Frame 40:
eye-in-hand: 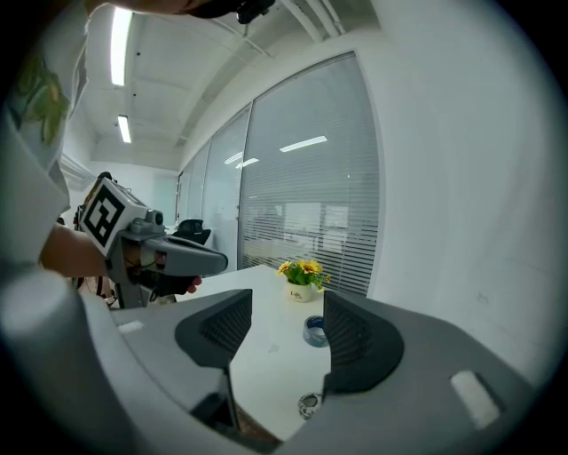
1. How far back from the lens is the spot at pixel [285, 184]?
86.5 cm.
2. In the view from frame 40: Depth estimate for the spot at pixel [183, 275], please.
13.2 cm.
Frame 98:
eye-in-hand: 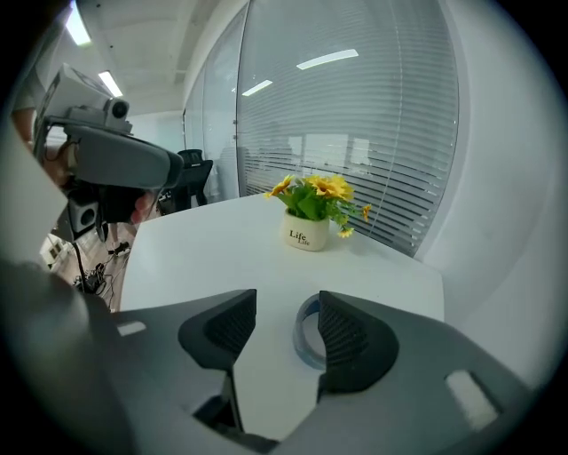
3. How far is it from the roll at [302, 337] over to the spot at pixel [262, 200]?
56.0 cm.
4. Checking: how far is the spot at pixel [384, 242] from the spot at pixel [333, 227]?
18.1 cm.
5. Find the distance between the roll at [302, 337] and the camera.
11.9 cm.
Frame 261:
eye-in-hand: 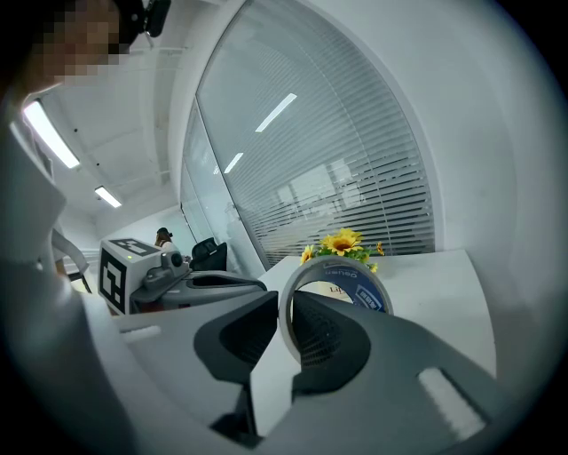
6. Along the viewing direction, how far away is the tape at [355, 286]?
11.7 cm.
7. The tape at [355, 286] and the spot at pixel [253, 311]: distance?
10.0 cm.
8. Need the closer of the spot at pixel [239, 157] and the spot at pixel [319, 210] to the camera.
The spot at pixel [319, 210].
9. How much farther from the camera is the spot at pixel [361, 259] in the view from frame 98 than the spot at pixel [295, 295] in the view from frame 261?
19.2 cm.
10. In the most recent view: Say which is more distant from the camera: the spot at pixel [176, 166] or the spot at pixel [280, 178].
The spot at pixel [176, 166].
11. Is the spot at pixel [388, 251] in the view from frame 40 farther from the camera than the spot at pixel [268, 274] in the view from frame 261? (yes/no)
No.
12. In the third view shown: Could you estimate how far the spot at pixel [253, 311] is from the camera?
7.0 cm.
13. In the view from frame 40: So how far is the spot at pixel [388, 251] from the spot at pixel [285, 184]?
68.9 cm.
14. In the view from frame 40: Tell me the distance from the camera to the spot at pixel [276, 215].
92.1 cm.
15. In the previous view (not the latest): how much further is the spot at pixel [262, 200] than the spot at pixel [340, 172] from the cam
18.6 cm.
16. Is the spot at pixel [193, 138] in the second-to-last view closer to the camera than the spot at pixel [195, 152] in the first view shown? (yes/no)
Yes.
